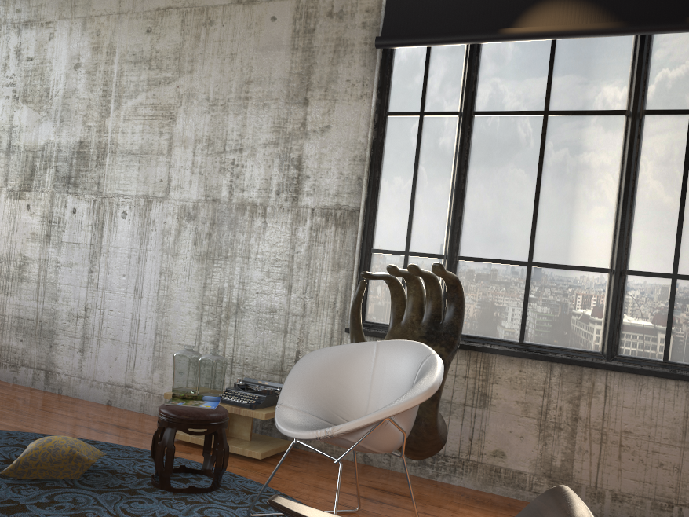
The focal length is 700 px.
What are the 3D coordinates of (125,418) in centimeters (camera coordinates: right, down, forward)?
(-181, 132, 566)

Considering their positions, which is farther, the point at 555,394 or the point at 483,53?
the point at 483,53

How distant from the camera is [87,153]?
6386 mm

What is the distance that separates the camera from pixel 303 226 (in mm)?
5411

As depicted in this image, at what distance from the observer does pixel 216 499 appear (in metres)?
3.91

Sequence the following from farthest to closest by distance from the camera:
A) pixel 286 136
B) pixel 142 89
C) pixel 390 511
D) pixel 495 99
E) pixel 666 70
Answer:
pixel 142 89 → pixel 286 136 → pixel 495 99 → pixel 666 70 → pixel 390 511

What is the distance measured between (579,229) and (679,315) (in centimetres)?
81

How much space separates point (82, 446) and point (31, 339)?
2.83 m

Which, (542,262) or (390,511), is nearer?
(390,511)

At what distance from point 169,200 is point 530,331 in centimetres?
317

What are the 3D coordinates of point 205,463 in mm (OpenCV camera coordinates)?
(-884, 1297, 4355)

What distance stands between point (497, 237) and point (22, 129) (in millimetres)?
4742

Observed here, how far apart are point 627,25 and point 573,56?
0.43m

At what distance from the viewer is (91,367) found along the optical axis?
244 inches

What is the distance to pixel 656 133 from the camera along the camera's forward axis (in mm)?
4536

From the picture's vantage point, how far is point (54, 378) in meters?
6.36

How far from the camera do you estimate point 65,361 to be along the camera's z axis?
20.7 feet

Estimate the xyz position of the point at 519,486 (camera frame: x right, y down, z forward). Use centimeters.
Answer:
(116, 151, 460)

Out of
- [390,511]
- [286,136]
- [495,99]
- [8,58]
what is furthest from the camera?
[8,58]

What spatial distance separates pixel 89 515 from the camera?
344 centimetres

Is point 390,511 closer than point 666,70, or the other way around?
point 390,511

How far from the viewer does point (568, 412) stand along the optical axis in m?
4.52

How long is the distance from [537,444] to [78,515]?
9.38ft
